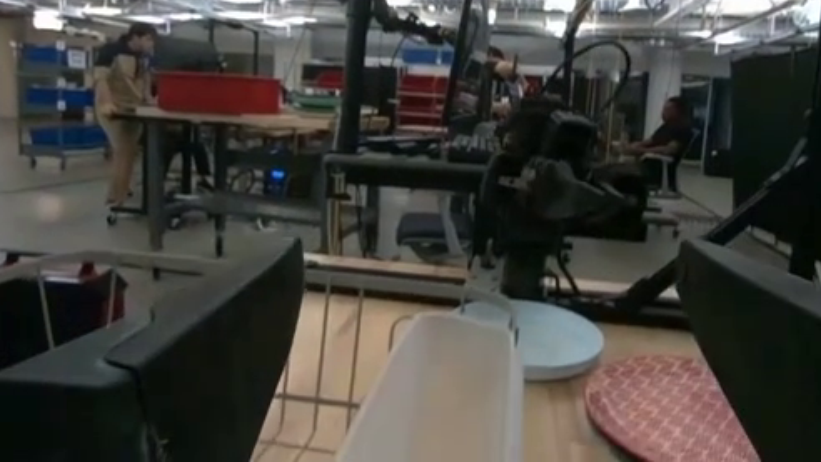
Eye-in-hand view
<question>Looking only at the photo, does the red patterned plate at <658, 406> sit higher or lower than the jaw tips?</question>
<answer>In the photo, the red patterned plate at <658, 406> appears lower than the jaw tips.</answer>
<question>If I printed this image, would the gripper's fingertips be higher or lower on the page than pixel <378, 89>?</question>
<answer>The gripper's fingertips are lower in the image.</answer>
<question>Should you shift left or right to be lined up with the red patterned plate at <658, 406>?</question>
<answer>I'd say right.</answer>
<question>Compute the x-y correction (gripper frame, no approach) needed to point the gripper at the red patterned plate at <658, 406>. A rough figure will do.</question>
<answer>It's 7in to the right and 12in down.</answer>
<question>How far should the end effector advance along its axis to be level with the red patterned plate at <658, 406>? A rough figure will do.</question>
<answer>11in along the approach axis.</answer>
